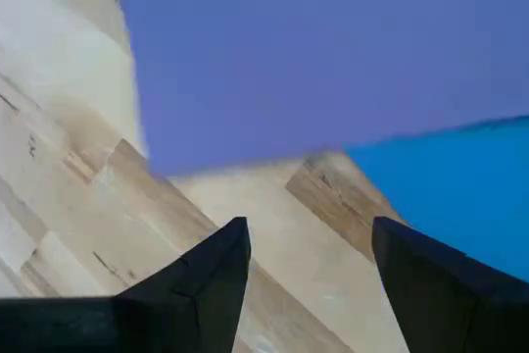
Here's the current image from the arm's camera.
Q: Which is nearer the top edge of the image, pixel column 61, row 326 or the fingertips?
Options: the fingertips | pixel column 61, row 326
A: the fingertips
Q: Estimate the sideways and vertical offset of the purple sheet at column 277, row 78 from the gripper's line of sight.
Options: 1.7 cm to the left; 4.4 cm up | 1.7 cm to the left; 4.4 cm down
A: 1.7 cm to the left; 4.4 cm up
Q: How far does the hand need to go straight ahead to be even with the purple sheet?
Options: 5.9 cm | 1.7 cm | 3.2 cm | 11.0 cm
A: 11.0 cm
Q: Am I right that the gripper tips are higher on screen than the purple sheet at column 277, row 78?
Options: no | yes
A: no
